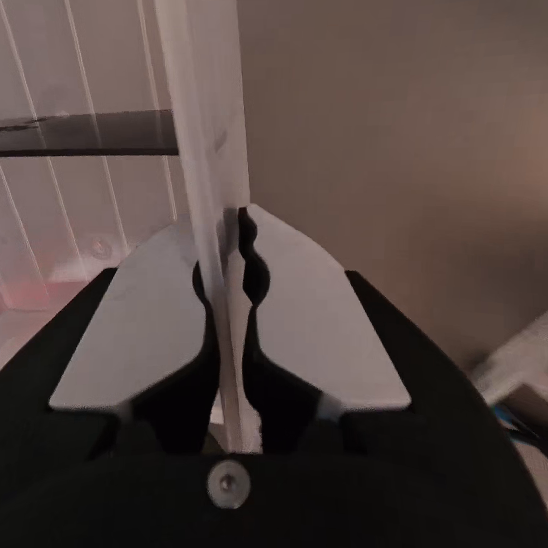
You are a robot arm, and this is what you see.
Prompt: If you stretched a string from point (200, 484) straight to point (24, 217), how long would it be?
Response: approx. 20.5 cm

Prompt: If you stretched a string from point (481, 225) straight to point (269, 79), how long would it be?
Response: approx. 24.5 cm

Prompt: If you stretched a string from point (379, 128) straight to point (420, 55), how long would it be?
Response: approx. 6.5 cm

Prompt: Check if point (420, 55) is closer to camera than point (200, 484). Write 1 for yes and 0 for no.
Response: 0

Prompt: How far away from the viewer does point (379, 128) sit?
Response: approx. 33.4 cm

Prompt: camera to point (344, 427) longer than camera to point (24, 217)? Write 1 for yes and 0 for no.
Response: 0

